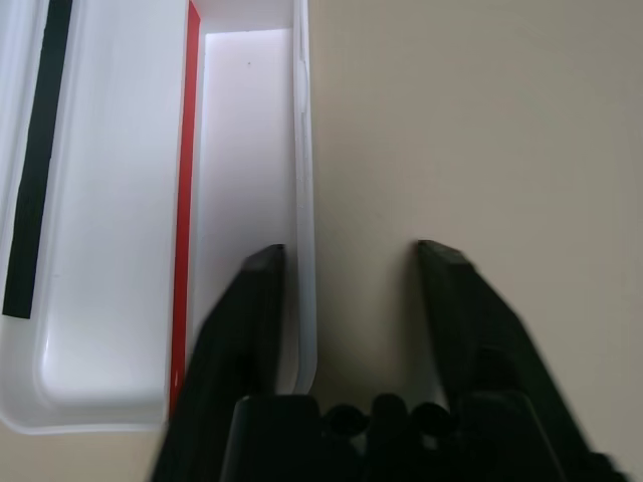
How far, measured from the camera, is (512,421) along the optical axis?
6.0 cm

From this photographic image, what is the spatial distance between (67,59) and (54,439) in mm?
137

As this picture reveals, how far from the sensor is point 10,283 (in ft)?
0.41

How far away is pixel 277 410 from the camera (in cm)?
6.3

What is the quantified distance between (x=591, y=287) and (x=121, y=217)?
6.34 inches

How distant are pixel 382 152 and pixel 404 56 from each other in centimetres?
3.8

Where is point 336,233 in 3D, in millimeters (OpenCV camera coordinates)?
(5, -3, 134)

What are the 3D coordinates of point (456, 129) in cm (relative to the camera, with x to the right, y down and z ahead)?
(4.7, -4.0, 13.8)

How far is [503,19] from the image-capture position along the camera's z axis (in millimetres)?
145

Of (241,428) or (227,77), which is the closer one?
(241,428)

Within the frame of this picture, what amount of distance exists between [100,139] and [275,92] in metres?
0.07

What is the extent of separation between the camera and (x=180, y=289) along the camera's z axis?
0.13 m

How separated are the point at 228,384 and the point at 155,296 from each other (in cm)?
7.1

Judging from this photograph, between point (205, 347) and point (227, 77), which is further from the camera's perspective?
point (227, 77)

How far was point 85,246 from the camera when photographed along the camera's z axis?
0.467ft

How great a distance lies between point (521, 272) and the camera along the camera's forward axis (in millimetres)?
128

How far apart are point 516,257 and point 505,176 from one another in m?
0.03

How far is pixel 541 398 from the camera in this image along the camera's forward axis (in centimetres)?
6.7

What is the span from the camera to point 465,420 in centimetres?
6.1

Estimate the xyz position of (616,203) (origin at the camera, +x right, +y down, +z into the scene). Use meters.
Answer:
(0.097, -0.013, 0.129)

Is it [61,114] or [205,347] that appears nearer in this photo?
[205,347]
